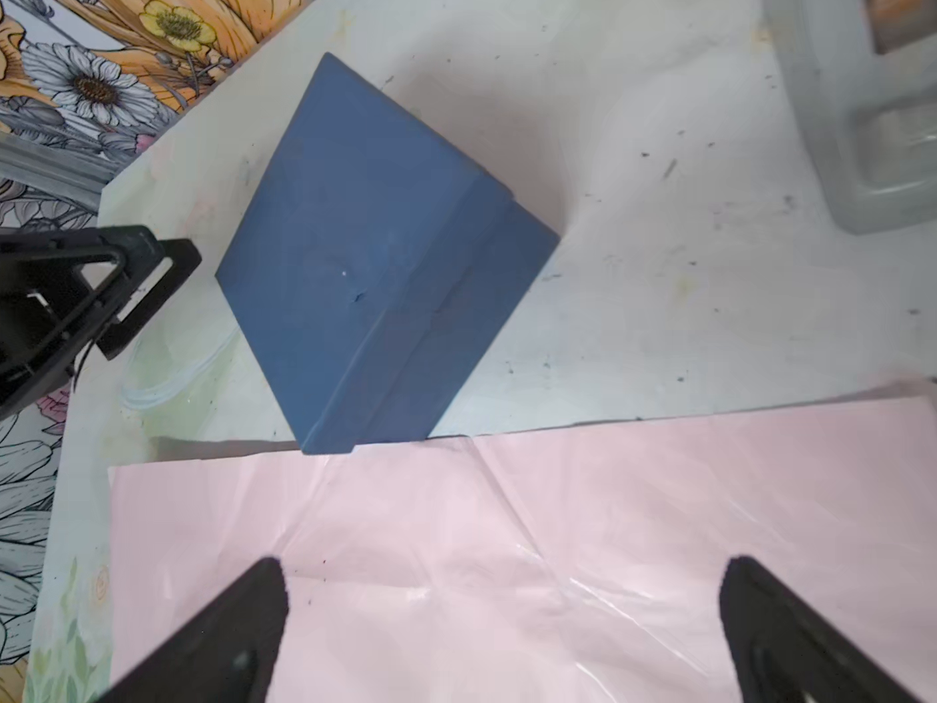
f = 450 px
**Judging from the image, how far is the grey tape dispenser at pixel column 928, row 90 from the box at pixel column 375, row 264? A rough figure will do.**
19cm

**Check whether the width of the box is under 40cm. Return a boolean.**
true

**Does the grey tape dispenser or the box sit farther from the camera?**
the box

